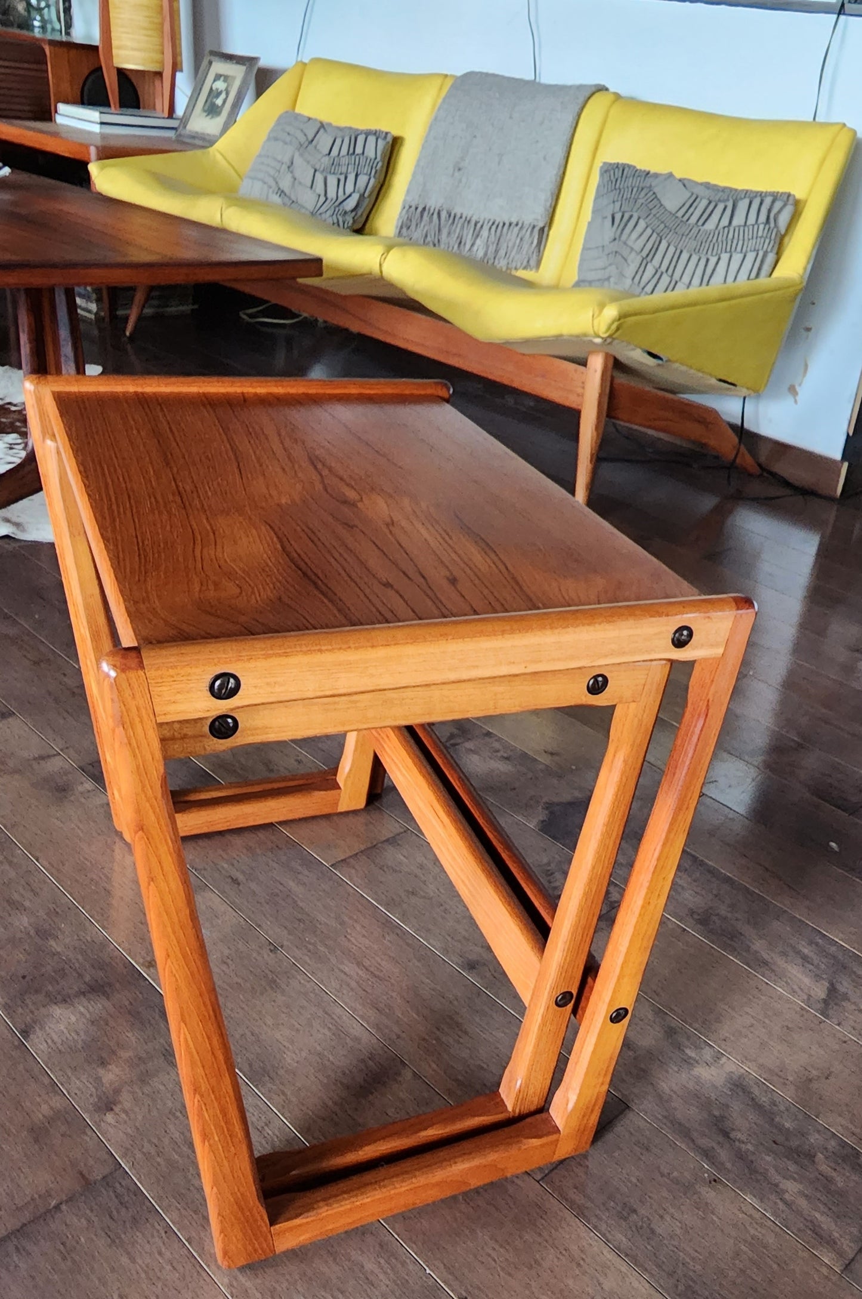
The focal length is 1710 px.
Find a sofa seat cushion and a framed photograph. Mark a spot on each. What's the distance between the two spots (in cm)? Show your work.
Sofa seat cushion: pixel (495, 296), depth ≈ 307.3 cm
Framed photograph: pixel (216, 97), depth ≈ 434.9 cm
Offset in the image plane ≈ 101.8 cm
Depth offset = 434.9 - 307.3 = 127.6 cm
Total distance = √(offset in the image plane² + depth offset²) = √(101.8² + 127.6²) = 163.2 cm
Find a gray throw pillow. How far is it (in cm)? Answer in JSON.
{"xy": [676, 233], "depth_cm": 325.3}
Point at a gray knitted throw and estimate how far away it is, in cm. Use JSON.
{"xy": [494, 169], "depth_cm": 359.5}
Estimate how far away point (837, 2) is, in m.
3.208
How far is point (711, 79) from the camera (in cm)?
344.0
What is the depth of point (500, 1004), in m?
2.081
